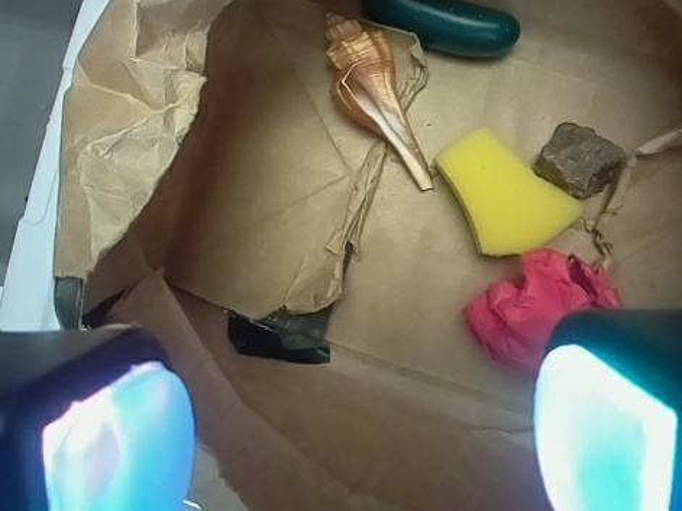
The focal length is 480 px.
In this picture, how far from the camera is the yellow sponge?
Approx. 189 mm

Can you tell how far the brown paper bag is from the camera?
Approx. 227 mm

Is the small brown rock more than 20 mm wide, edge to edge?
Yes

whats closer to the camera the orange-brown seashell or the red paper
The red paper

